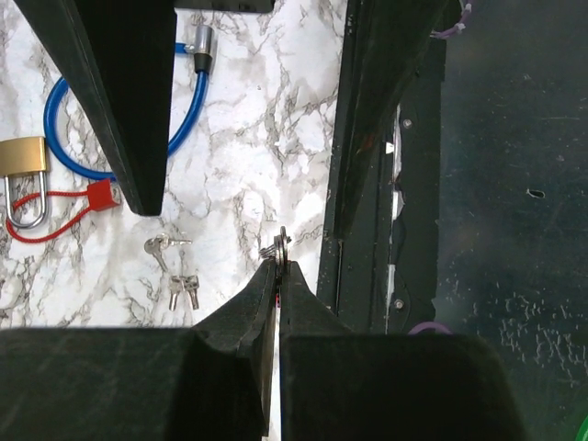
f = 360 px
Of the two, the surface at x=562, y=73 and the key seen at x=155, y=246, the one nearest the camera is the key seen at x=155, y=246.
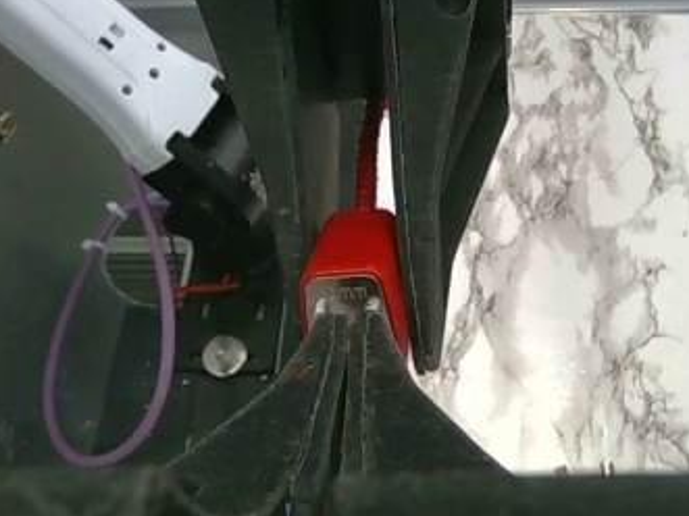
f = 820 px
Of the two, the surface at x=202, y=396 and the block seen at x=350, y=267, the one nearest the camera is the block seen at x=350, y=267.
